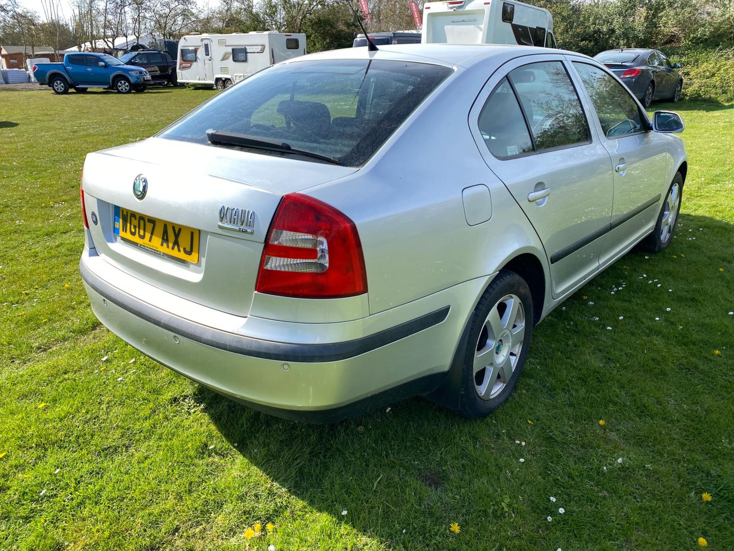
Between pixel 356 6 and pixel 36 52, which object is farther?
pixel 36 52

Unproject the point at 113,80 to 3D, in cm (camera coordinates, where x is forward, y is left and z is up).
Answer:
(2414, 1157, 890)

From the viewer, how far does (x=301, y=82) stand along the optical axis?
261 centimetres

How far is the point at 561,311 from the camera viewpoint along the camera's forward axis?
370cm

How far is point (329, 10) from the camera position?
101 feet

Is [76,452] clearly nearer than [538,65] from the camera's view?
Yes

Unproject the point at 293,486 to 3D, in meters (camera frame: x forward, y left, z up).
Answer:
(2.20, 0.30, -0.88)

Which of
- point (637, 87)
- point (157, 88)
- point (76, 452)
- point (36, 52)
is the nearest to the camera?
point (76, 452)

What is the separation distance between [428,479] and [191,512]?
3.15ft

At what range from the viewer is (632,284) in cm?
407

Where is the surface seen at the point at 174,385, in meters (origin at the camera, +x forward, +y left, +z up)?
(2.85, 1.04, -0.59)

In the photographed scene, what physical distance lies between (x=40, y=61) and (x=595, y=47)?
1330 inches

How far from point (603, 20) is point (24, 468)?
23.6m

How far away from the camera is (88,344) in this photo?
3.28m

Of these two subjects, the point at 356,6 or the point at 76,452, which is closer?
the point at 76,452

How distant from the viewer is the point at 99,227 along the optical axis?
2.41 meters

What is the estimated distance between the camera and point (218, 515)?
2066 mm

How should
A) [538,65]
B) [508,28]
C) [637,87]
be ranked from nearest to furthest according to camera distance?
[538,65] < [508,28] < [637,87]

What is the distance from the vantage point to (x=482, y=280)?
2215 millimetres

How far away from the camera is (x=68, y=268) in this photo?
14.8 feet

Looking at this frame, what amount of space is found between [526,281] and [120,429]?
7.02ft

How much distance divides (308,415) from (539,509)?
1.01 m

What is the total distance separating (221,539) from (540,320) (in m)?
1.93
